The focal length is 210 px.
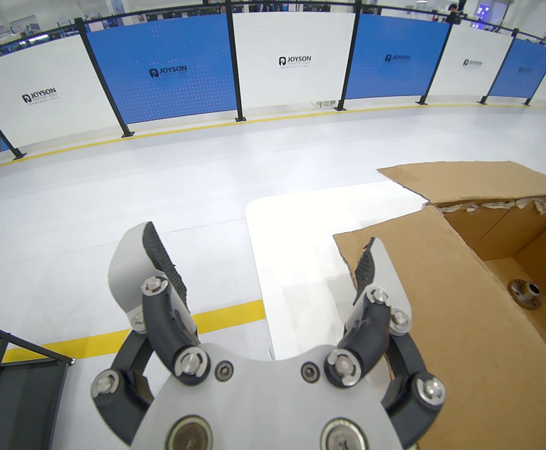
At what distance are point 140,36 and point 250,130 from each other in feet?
4.63

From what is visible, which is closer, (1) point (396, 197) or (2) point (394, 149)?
(1) point (396, 197)

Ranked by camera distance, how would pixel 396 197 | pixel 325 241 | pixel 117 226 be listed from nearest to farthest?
pixel 325 241 < pixel 396 197 < pixel 117 226

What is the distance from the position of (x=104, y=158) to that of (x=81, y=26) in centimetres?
125.9

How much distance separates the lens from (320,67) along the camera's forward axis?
2.44 metres

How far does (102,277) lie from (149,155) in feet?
4.74

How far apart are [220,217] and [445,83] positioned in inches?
163.87

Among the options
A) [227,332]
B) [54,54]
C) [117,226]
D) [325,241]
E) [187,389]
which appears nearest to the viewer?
[187,389]

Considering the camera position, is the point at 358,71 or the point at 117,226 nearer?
the point at 117,226

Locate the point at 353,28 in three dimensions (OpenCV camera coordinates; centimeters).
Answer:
(104.4, -234.6, 221.9)

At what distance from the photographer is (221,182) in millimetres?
1725

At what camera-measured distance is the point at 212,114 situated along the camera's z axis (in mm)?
2552

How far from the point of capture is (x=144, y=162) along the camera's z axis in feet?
6.55

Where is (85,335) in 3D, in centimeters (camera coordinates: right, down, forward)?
(-85.0, 50.6, 91.5)

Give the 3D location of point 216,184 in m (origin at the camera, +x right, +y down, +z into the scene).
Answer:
(-0.400, -0.374, 1.710)

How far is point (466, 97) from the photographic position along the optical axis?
3.25 meters

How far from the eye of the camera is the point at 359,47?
7.719ft

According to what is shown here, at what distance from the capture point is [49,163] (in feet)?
6.76

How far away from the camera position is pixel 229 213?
4.826 ft

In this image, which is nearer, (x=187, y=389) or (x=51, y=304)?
(x=187, y=389)

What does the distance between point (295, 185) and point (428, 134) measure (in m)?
1.98

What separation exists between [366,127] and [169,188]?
234.9cm

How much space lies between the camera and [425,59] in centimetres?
261.4
